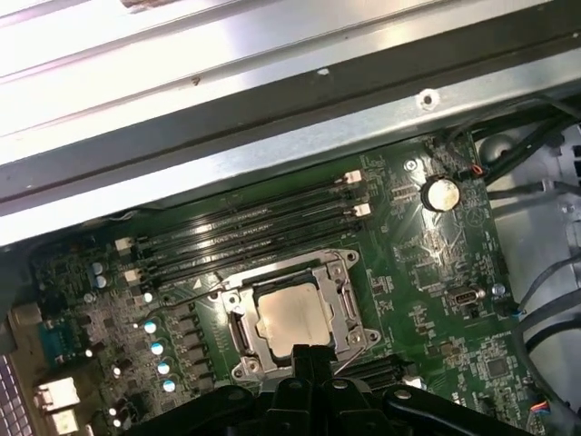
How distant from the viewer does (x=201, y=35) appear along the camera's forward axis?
256 millimetres

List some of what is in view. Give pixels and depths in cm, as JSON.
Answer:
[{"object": "cpu", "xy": [292, 320], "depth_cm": 23.4}, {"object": "motherboard socket", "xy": [345, 304], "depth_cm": 23.5}]

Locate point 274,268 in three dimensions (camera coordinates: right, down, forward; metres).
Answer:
(-0.009, 0.030, 0.238)

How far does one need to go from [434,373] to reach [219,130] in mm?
232

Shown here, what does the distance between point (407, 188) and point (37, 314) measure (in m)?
0.246

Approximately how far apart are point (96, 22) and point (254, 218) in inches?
7.24

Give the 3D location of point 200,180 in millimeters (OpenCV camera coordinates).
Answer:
(-21, -10, 87)

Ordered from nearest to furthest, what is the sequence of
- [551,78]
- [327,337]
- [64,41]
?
[551,78]
[327,337]
[64,41]

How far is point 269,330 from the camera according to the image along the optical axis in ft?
0.773

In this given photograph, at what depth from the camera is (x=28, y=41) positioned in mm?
257

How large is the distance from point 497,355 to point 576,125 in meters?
0.159

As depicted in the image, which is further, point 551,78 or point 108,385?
point 108,385

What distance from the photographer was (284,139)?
0.281ft

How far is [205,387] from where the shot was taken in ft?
0.787

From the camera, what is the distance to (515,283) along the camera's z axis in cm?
25.2

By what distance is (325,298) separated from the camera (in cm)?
23.3

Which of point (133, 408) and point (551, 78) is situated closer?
point (551, 78)

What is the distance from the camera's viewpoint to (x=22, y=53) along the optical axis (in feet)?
0.843
